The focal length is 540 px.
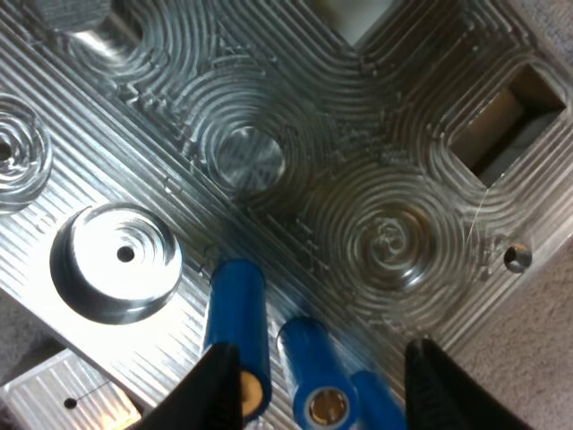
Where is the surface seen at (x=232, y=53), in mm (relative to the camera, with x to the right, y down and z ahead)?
(-19, -54, 173)

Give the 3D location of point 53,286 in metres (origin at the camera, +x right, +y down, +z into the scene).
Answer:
(-0.077, 0.020, 0.177)

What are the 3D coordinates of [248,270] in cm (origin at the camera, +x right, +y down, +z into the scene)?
(-1.5, 1.5, 17.9)

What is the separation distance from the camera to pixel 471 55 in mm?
185

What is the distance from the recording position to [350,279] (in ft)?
0.624

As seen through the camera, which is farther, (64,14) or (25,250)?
(25,250)

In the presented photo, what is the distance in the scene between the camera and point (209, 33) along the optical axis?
17.1cm

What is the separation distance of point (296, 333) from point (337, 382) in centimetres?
3.5

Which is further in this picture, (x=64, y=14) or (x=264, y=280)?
(x=264, y=280)

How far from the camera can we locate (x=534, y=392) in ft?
0.900

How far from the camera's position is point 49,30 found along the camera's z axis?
16.5cm

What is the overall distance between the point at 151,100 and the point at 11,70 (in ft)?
0.137

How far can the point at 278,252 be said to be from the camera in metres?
0.185

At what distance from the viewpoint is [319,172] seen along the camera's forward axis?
0.600 feet

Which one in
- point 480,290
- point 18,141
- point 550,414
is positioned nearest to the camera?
point 18,141

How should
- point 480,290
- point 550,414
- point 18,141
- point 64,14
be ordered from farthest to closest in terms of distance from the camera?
point 550,414 > point 480,290 > point 18,141 > point 64,14

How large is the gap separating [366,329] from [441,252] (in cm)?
3.8

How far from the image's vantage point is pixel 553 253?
0.658 ft

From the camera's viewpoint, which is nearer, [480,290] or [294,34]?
[294,34]

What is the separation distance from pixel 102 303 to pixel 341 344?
83 millimetres

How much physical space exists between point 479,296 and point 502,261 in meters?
0.015

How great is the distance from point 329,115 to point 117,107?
0.067 metres

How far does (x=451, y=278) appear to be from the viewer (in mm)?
195
